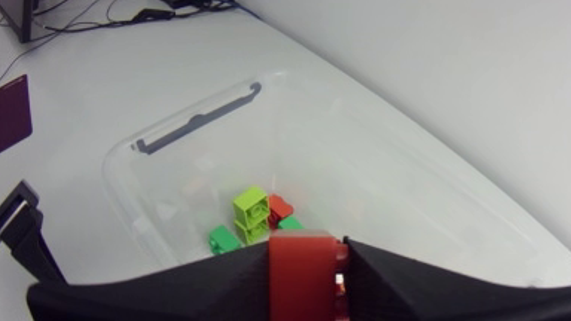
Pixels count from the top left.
Q1. What is the depth value of the red brick at (304,286)? Round it.
A1. 9 centimetres

Q2. Quick one: the surface at (194,33) nearer the lens than the surface at (457,240)? Yes or no?
A2. no

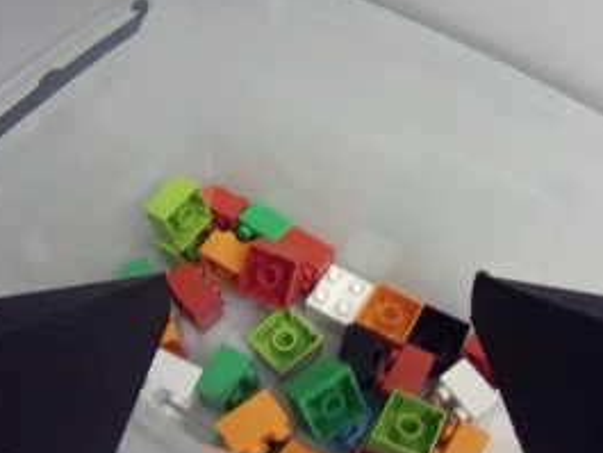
Q3. What is the depth value of the surface at (246,260)? Round it.
A3. 31 centimetres

Q4. Quick one: the surface at (185,176) nearer the lens than the surface at (381,388)? Yes or no?
A4. no

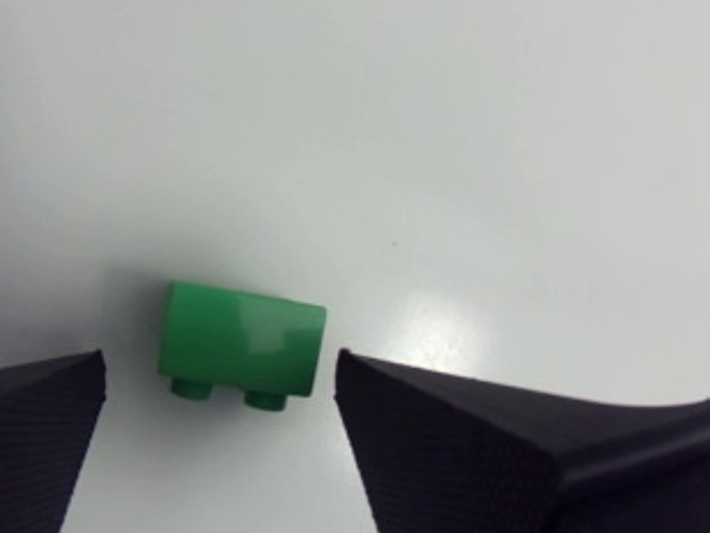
Q5. What is the depth value of the green brick at (242,341)? Round it.
A5. 10 centimetres

Q6. Quick one: the surface at (554,81) nearer the lens than the surface at (33,499)? Yes or no?
A6. no

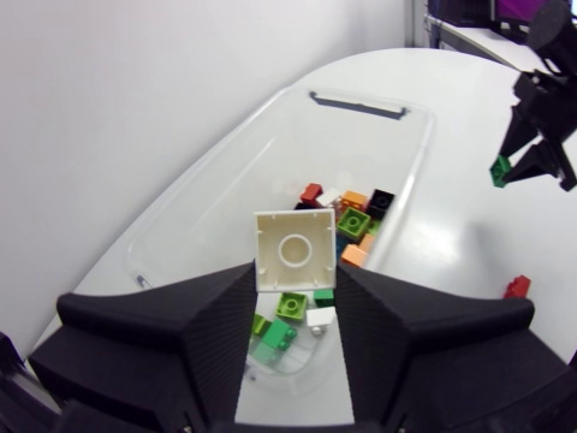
Q7. What is the depth value of the white duplo brick at (296,248)? Round it.
A7. 11 centimetres

Q8. Quick one: the surface at (142,106) nearer the lens than the surface at (512,208)? Yes or no?
A8. no

